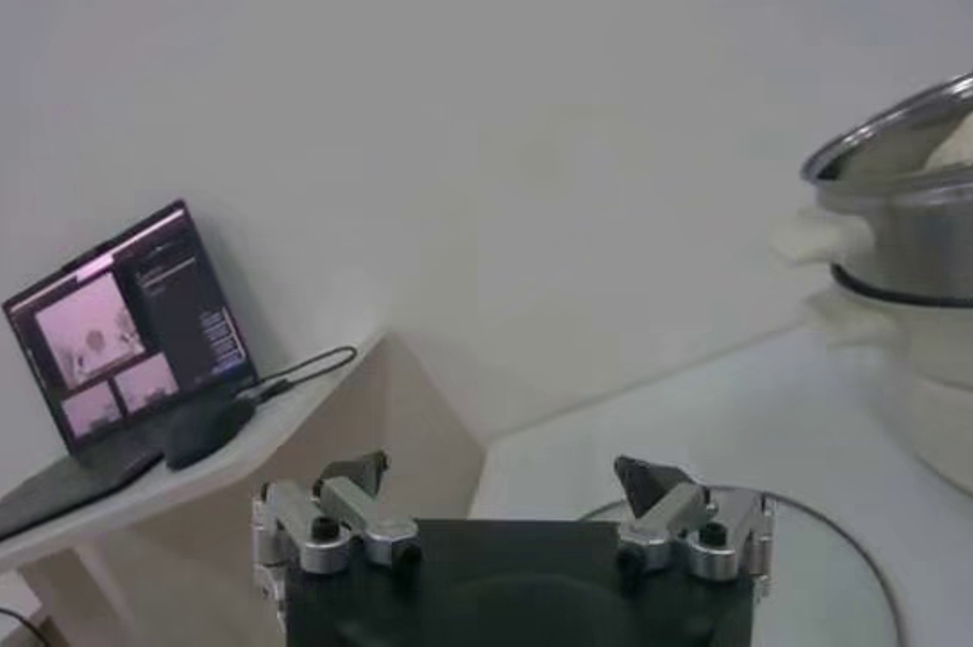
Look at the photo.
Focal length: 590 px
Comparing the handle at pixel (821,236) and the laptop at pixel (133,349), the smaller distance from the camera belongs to the handle.
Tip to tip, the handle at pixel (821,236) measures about 57mm.
